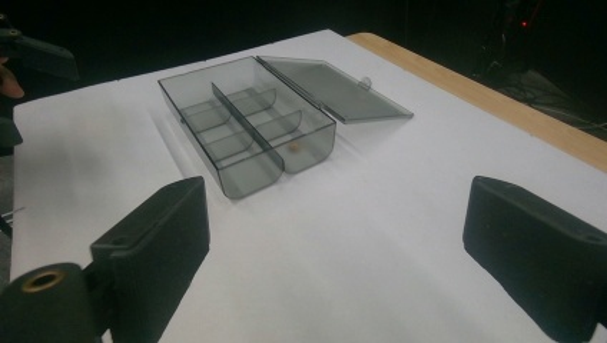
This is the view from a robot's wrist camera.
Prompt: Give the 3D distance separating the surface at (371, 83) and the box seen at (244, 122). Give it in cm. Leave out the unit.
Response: 19.6

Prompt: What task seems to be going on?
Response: A gripper seems to be working with an open compartment box, though the exact task isn't clear.

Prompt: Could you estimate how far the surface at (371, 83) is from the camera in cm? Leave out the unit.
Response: 43.6

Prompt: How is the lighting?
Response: Dim, with a dark background.

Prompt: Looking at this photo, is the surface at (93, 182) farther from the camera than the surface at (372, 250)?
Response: yep

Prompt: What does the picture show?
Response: An open, see-through grey plastic box with compartments sits on a white-topped table, with dark gripper fingers in the foreground.

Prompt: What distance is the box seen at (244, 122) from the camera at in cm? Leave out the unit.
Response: 35.0

